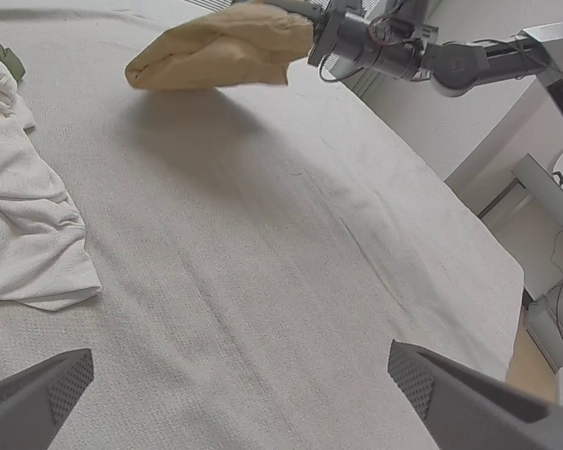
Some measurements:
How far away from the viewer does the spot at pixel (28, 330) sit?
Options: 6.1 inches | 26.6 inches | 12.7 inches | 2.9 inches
6.1 inches
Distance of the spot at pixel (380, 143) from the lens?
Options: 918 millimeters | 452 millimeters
918 millimeters
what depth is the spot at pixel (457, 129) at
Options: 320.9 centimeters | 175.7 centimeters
175.7 centimeters
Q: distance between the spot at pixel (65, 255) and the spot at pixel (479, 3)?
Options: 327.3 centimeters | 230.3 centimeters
230.3 centimeters
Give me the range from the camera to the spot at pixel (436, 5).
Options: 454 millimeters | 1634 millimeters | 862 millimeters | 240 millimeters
1634 millimeters
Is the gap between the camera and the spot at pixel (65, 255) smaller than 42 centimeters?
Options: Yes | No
Yes
